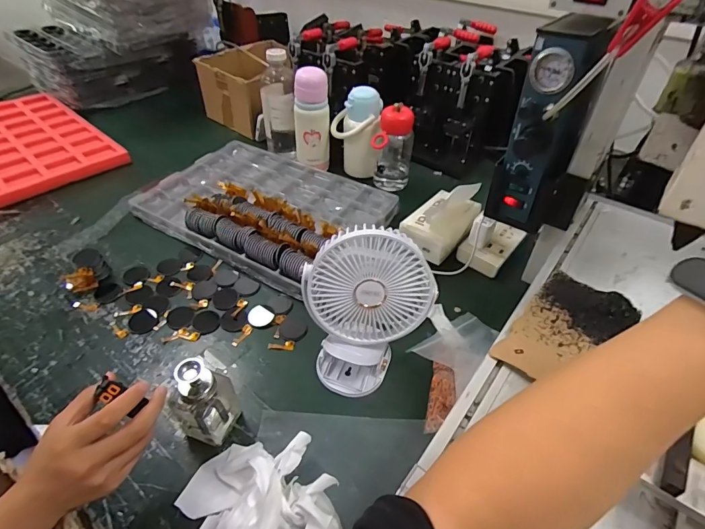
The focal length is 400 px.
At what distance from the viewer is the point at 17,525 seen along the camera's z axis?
1.123 feet

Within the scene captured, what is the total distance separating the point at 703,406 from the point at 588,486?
71 millimetres

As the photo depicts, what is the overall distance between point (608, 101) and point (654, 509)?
1.311 feet

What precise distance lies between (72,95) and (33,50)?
0.13 metres

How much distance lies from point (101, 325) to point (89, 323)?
0.071 feet

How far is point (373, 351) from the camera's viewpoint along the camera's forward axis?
521 mm

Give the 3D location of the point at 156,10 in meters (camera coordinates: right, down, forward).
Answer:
(-0.547, -0.708, 1.115)

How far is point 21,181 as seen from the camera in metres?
0.91

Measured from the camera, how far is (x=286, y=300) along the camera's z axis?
2.107ft

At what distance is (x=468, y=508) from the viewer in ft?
0.75

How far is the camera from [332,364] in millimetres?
555

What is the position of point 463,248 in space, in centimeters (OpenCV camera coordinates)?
(19.9, -2.9, 71.4)

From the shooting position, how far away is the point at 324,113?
851 mm

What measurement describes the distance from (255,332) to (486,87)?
69.2cm

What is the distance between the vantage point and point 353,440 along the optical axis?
494mm

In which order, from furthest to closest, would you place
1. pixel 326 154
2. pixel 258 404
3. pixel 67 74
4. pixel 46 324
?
pixel 67 74 → pixel 326 154 → pixel 46 324 → pixel 258 404

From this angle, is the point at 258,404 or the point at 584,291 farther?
the point at 258,404

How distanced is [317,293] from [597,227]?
400 millimetres

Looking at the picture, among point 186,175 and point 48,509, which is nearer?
point 48,509

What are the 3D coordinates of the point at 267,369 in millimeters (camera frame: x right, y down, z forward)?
(-120, 148, 565)

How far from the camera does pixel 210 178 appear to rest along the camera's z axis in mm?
873

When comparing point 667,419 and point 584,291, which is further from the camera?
point 584,291

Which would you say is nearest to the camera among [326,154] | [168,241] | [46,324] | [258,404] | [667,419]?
[667,419]
